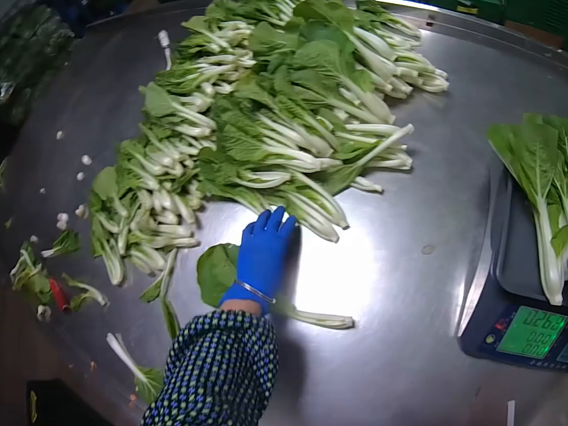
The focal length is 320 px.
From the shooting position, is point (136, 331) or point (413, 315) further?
point (136, 331)

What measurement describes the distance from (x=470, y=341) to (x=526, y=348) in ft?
0.299

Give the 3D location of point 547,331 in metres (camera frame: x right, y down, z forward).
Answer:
(0.364, 0.168, 0.303)

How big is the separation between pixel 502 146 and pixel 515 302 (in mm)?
206

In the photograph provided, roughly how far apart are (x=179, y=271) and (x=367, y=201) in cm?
36.7

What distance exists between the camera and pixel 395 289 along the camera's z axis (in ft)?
1.497

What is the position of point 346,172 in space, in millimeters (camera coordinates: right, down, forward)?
(104, -70, 525)

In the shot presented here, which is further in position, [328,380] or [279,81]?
[279,81]

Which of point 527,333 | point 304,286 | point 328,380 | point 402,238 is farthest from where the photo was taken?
point 304,286

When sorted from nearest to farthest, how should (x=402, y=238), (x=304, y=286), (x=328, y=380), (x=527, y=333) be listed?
(x=527, y=333), (x=328, y=380), (x=402, y=238), (x=304, y=286)

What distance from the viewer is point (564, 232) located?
0.820ft

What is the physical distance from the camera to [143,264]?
575 millimetres

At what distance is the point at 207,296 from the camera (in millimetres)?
519

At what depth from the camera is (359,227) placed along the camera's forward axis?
20.13 inches

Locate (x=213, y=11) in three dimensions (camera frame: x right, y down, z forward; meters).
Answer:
(-0.202, -0.502, 0.664)

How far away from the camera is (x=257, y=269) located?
0.442m

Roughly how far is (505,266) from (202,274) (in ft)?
1.534

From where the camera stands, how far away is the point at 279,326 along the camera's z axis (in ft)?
1.648

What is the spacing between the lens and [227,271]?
50.7cm

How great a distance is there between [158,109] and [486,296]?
2.169 ft

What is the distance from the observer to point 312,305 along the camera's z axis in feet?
1.677

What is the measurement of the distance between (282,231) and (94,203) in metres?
0.476
